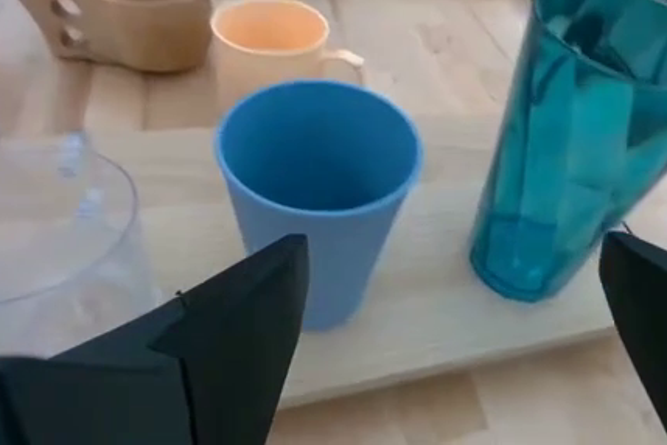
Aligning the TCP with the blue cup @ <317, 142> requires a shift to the left.
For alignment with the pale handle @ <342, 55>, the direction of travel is left.
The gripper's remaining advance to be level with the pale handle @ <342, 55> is 294 mm.
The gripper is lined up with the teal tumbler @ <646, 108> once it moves 76 mm right and 12 mm up.
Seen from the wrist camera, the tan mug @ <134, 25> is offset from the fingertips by 235 mm left.
